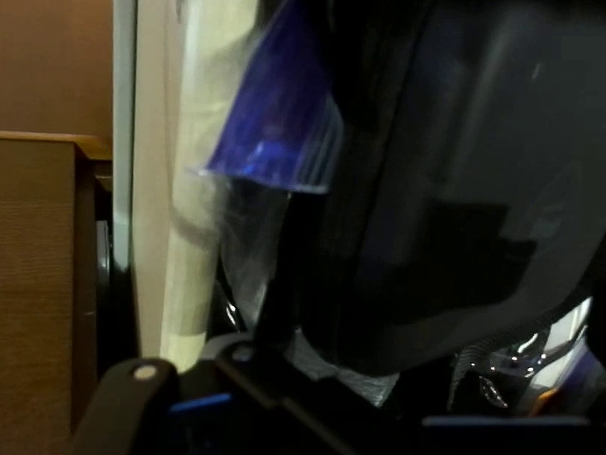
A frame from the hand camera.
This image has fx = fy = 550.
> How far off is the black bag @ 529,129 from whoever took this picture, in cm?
roughly 13.0cm
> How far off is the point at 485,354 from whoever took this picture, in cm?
roughly 24.8cm
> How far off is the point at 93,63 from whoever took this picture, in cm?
roughly 41.7cm
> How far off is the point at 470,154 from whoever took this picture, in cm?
roughly 12.7cm
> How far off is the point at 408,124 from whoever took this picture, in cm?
roughly 12.2cm
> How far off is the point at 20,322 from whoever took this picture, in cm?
roughly 23.0cm
